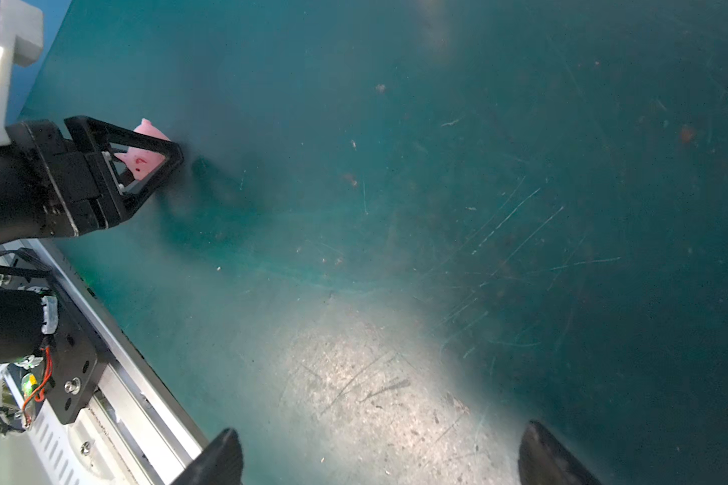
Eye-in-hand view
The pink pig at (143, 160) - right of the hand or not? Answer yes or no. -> No
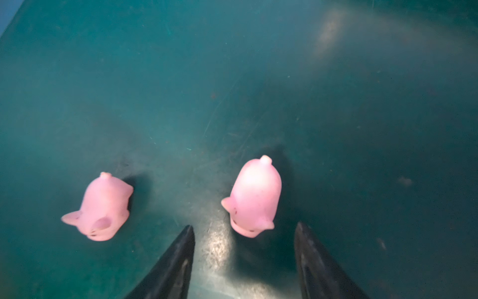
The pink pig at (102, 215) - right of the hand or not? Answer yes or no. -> No
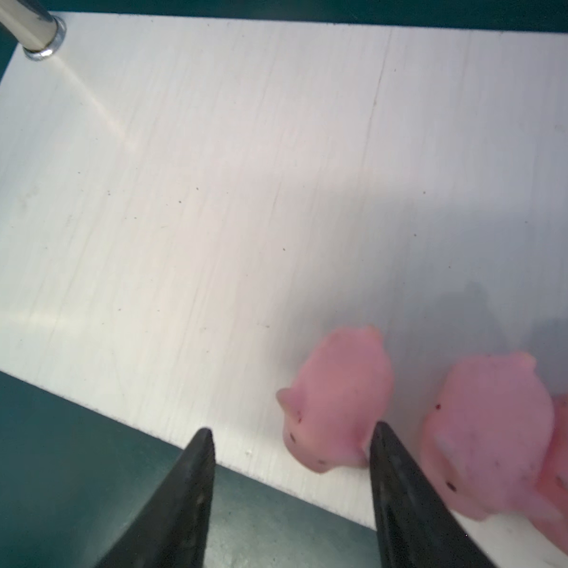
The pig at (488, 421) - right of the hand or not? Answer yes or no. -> Yes
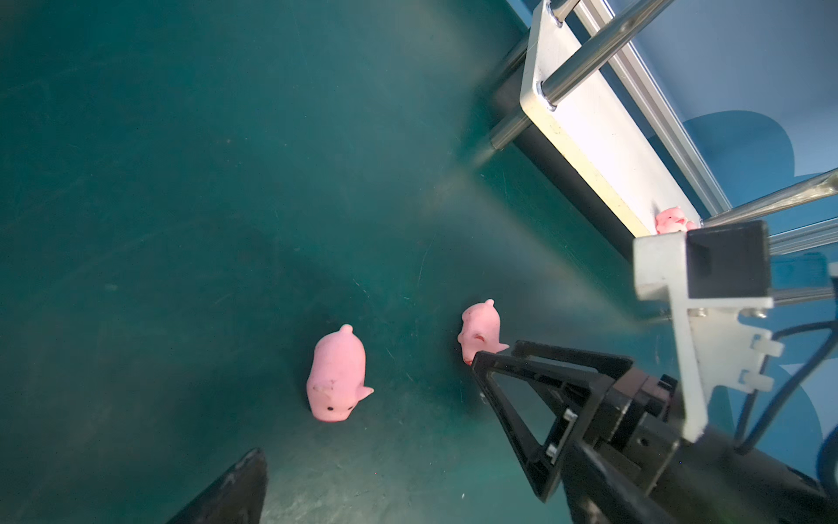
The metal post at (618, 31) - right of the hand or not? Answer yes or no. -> Yes
